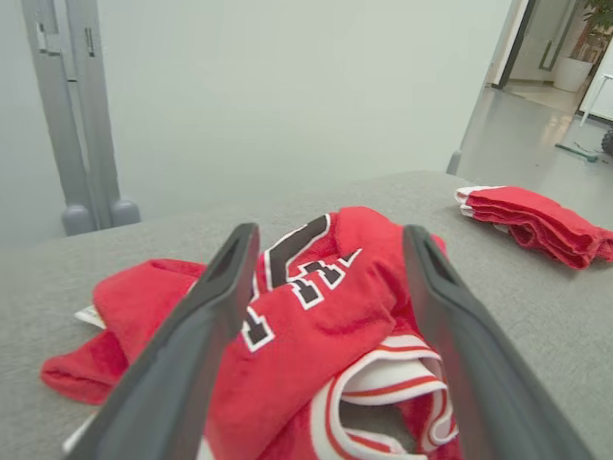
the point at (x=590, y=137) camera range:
2681 mm
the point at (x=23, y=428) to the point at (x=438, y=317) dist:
214 mm
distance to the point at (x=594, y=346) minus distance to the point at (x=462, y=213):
-163 mm
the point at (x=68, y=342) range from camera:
224 mm
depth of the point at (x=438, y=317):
80 mm
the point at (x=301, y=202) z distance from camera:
430 mm
